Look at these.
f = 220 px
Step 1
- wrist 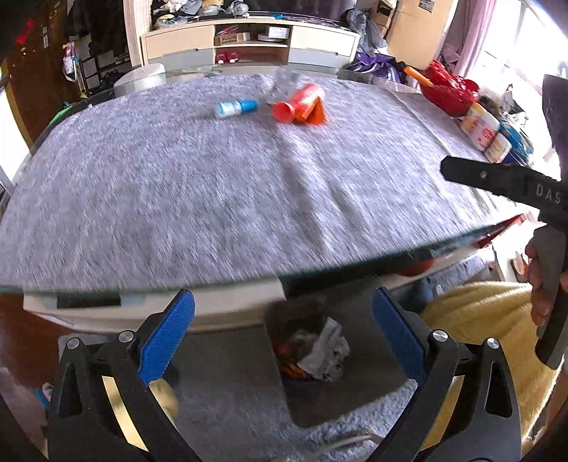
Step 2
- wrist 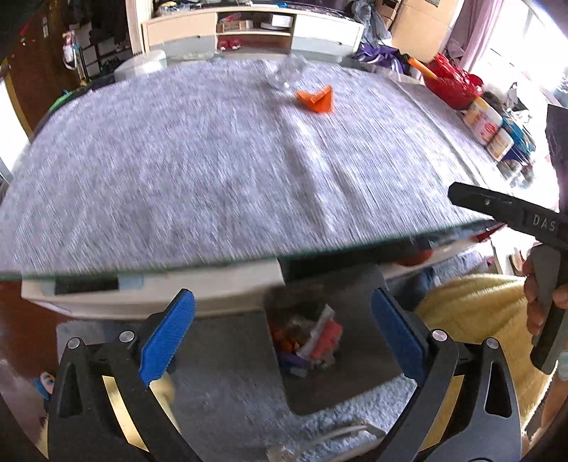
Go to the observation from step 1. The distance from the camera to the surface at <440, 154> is 282 millimeters.
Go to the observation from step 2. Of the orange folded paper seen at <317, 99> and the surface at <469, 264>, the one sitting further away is the surface at <469, 264>.
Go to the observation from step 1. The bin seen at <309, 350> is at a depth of 407 millimeters.
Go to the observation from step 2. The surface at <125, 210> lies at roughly 146 millimeters from the camera.
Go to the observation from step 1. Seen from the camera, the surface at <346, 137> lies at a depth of 252 millimeters.
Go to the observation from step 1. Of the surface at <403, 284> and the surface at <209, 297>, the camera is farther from the surface at <403, 284>.
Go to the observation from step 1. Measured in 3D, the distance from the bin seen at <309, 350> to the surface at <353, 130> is 416 millimeters.
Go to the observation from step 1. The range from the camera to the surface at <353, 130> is 266 millimeters.
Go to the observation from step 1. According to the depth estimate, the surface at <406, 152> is 260 millimeters from the camera.
